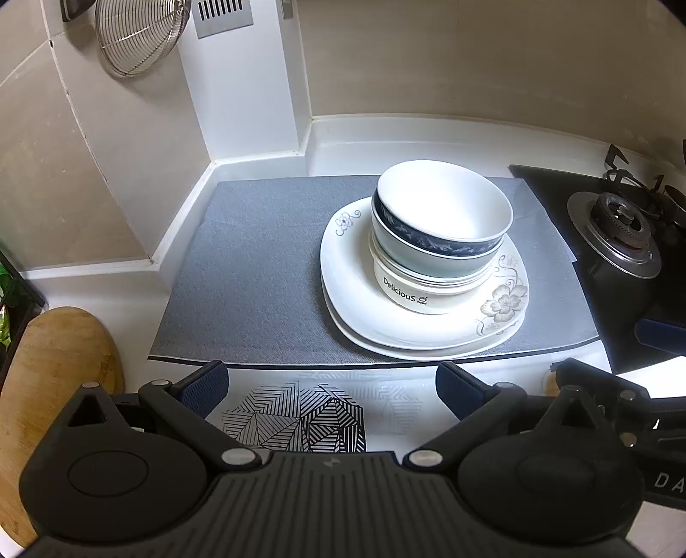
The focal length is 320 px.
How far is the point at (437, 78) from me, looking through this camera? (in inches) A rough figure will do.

Approximately 18in

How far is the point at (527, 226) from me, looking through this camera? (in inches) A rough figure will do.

Approximately 14in

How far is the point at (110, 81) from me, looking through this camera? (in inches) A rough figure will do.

Approximately 8in

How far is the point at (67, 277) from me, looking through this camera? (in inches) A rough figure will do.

Approximately 12in

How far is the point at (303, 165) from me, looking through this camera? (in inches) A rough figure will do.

Approximately 17in

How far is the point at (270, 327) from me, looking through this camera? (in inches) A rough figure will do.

Approximately 12in

